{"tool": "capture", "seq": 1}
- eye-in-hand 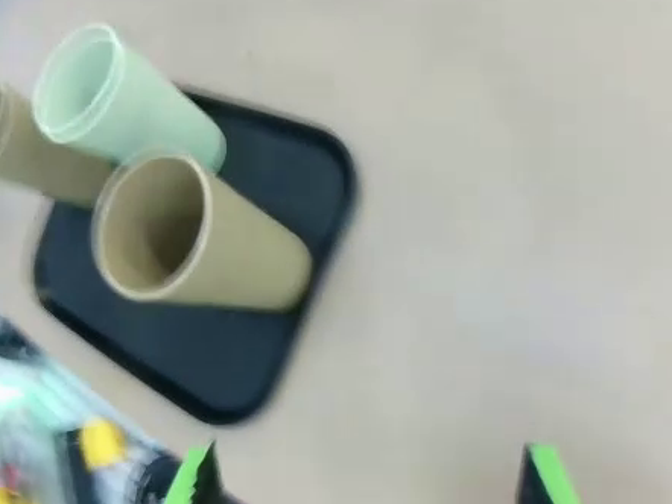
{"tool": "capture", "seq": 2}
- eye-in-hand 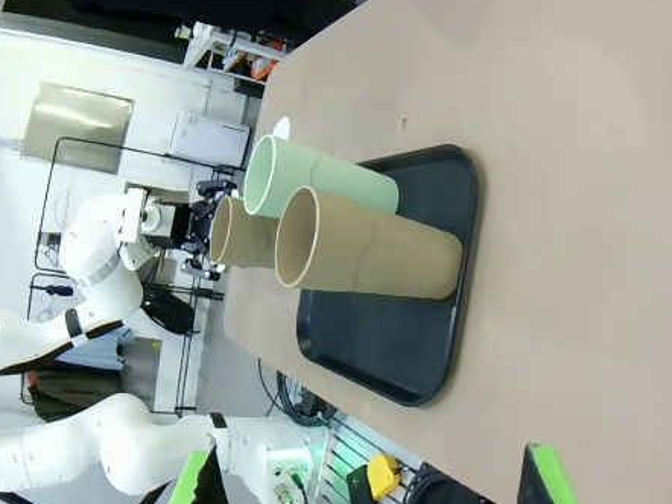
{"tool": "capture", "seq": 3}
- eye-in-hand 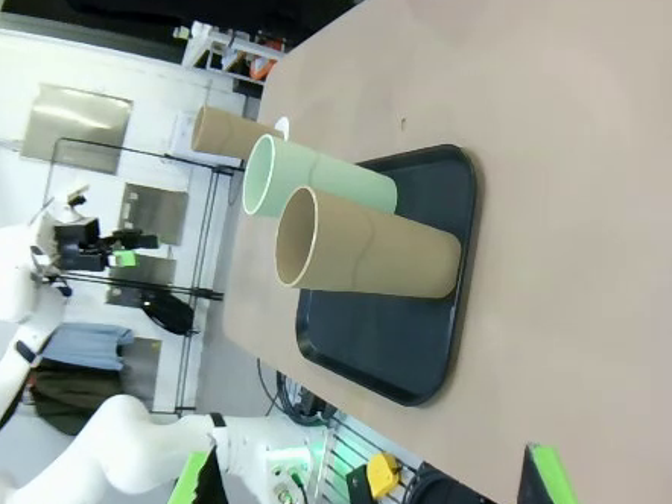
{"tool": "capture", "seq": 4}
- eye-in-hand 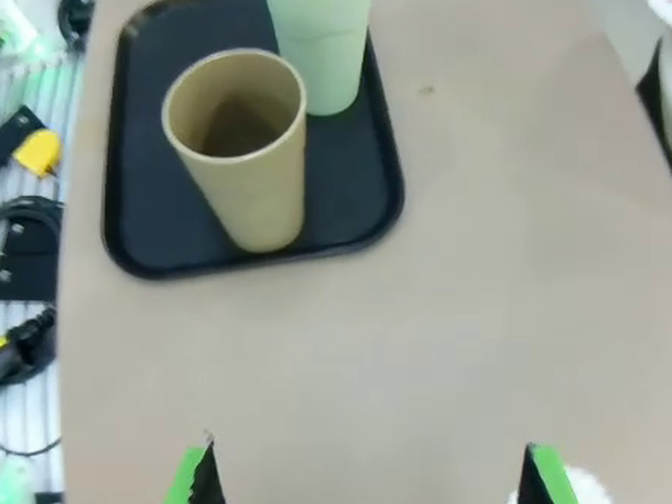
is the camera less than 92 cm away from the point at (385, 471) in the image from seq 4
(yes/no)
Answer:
Yes
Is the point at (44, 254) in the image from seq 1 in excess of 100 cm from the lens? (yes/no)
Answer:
No
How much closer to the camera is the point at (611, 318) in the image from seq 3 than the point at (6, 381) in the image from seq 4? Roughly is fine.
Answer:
20 cm
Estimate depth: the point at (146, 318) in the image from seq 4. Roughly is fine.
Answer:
About 43 cm
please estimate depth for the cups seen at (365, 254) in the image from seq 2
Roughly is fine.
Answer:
About 44 cm
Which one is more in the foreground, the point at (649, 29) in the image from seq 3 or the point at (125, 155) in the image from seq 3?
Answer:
The point at (649, 29) in the image from seq 3
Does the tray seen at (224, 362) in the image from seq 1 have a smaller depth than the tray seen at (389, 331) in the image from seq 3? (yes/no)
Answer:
Yes
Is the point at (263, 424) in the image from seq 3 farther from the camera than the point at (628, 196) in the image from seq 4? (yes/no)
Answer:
Yes
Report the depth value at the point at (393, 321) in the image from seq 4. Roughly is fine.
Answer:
About 43 cm
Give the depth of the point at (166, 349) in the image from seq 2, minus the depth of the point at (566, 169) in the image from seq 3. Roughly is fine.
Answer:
380 cm
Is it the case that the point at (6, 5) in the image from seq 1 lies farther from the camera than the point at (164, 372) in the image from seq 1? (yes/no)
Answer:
Yes
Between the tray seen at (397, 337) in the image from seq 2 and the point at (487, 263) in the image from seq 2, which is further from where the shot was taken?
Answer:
The tray seen at (397, 337) in the image from seq 2
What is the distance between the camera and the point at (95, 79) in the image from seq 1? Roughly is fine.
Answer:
About 40 cm
